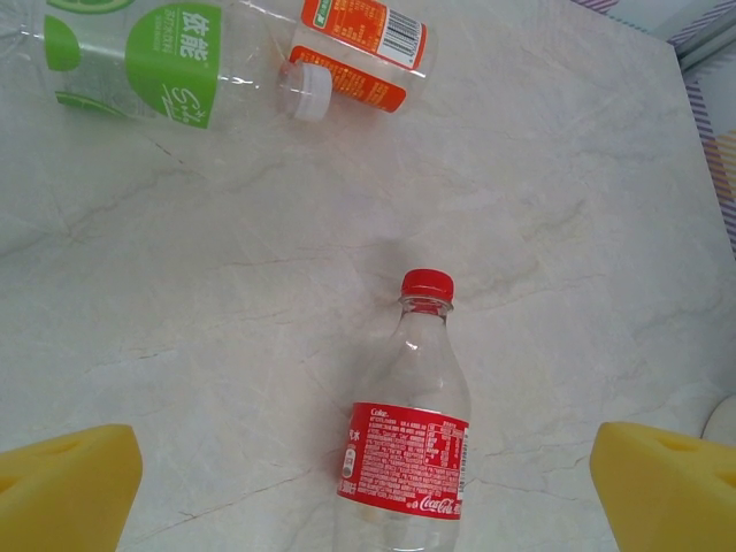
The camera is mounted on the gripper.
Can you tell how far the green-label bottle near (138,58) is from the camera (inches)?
8.1
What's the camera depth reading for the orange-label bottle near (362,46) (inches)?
10.4
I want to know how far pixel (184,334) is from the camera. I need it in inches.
9.2
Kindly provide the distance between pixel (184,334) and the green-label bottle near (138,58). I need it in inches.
5.3
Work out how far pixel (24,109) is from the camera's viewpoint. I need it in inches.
8.9
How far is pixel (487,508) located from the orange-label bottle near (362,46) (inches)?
11.5
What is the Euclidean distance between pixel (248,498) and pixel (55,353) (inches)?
4.6
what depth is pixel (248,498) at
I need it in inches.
8.9
